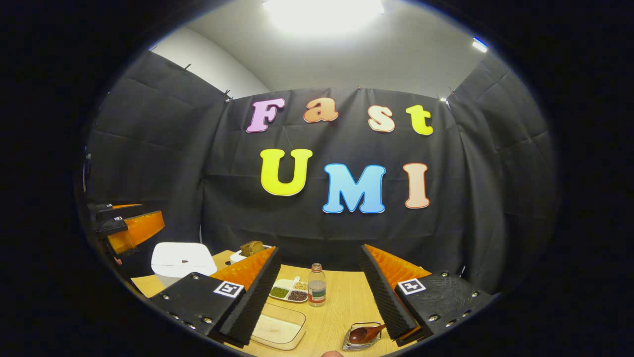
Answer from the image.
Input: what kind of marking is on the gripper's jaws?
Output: black and white square tags
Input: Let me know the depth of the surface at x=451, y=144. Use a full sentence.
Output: From the lens, the surface at x=451, y=144 is about 71.5cm away.
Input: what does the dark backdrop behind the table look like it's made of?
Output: it looks like black fabric hung up like a curtain.
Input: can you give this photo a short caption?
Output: a robot gripper reaches over a table of containers in front of a dark backdrop with colorful letters.
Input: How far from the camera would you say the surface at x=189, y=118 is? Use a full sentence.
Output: The photo places the surface at x=189, y=118 at a depth of 81.5cm.
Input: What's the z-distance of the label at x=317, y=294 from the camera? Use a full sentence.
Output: The photo places the label at x=317, y=294 at a depth of 36.9cm.
